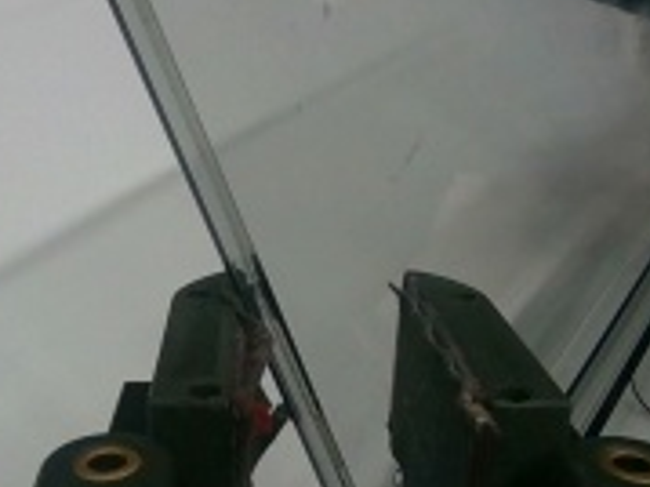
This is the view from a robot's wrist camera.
Tell me whether the lid at [462, 99] is closer to the camera than the spot at pixel [288, 168]. no
Please report the distance between the lens and the spot at pixel [531, 107]. Answer in cm. Approximately 17.5 cm.
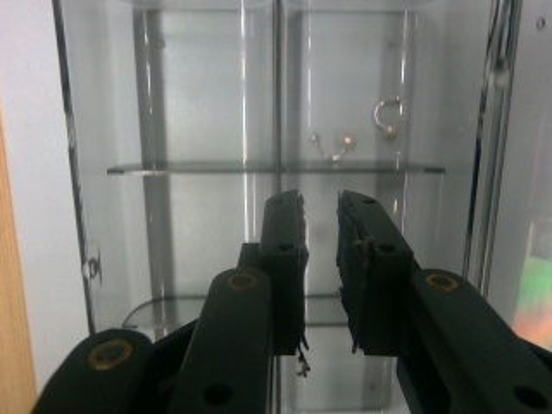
Please report the distance between the lens and the divider at [276, 169]. Answer in cm. Approximately 15.2 cm.
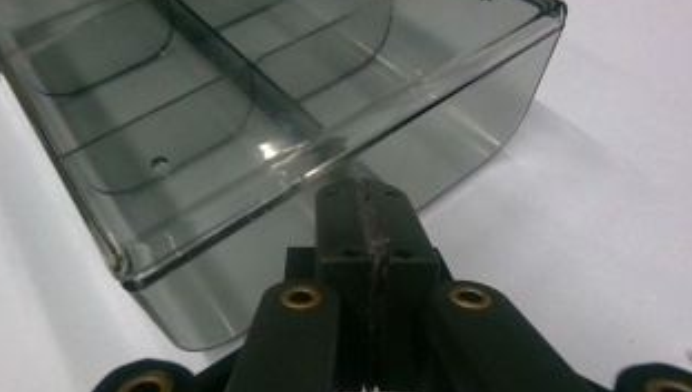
Please report the distance between the lens and the spot at pixel [292, 157]. Answer in cm. Approximately 9.6 cm.
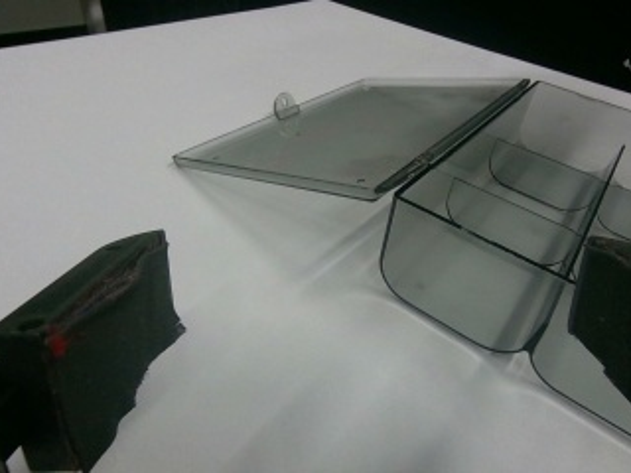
Please report the distance between the lens and the spot at pixel [152, 160]. Answer in cm. Approximately 22.8 cm.
